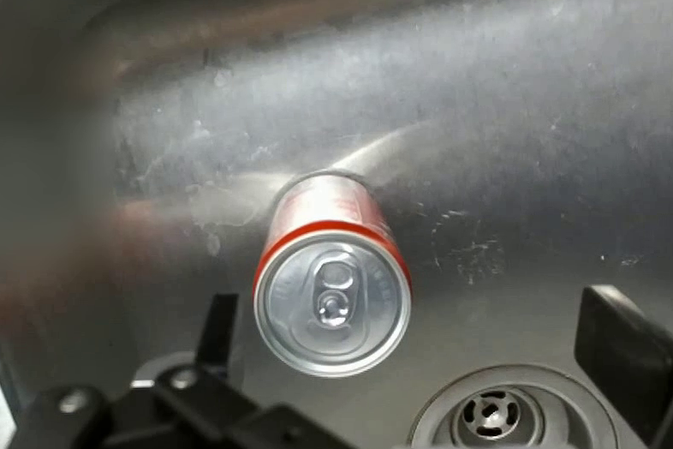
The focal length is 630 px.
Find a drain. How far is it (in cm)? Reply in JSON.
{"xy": [513, 404], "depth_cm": 35.0}
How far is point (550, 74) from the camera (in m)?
0.295
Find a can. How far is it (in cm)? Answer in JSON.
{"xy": [330, 284], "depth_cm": 21.8}
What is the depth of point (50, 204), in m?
0.267
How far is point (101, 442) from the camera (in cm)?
10.8
